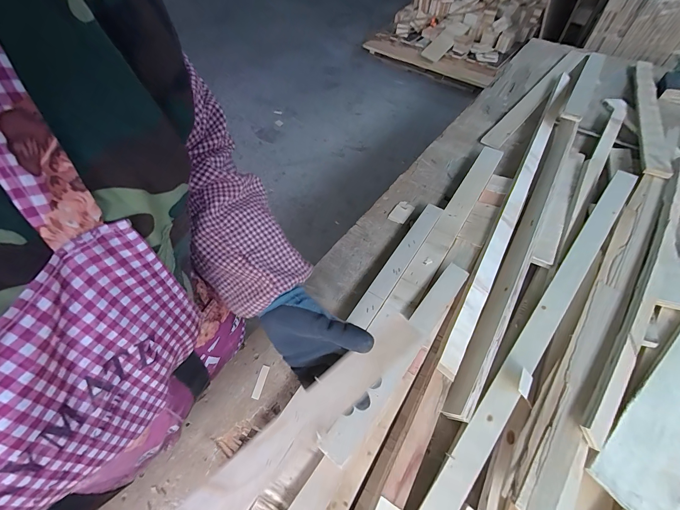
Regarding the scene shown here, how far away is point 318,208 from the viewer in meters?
1.59

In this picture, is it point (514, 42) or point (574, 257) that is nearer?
point (574, 257)

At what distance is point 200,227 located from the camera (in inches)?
11.66

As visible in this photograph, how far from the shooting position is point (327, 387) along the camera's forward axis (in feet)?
1.02

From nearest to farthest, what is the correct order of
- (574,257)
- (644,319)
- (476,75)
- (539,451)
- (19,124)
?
1. (19,124)
2. (539,451)
3. (644,319)
4. (574,257)
5. (476,75)

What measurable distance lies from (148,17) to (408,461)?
513 mm

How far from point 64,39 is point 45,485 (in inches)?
9.04

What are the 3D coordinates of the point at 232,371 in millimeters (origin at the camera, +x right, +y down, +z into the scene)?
(-178, 194, 504)

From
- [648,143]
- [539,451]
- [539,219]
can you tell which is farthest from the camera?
[648,143]

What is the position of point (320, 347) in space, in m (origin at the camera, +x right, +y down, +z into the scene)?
(-0.022, 0.103, 0.339)

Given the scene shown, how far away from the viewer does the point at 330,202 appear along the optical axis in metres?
1.59

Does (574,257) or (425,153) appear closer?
(574,257)

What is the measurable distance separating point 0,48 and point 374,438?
48.8cm

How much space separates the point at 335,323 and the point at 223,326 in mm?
165

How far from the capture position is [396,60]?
2.14m

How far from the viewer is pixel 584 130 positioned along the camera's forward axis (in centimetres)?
88.6

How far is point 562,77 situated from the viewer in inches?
40.19

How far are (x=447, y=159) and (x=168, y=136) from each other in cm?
76.4

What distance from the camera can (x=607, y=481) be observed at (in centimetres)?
38.1

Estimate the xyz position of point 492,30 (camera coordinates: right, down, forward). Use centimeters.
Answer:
(107.5, -158.5, 213.8)

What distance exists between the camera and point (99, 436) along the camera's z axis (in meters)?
0.19

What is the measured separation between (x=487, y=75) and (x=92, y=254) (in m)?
2.43

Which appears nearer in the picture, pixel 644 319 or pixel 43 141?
pixel 43 141
